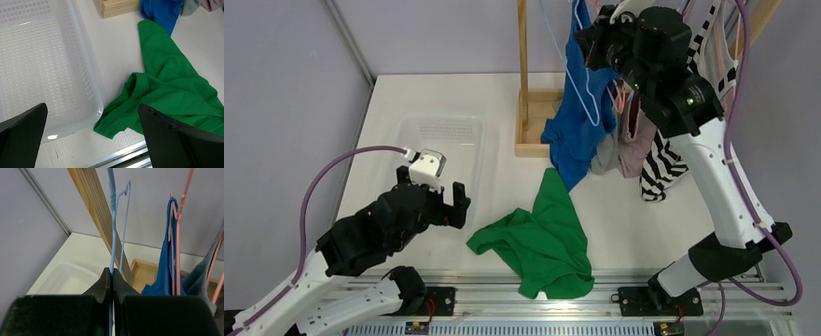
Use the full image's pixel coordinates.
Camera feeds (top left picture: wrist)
[INFO] the white basket near (53, 136) lateral offset relative to the gripper: left by 0.070 m
[INFO] forward distance from the fingertips along the gripper's pointing direction to the white basket near (53, 136): 0.027 m
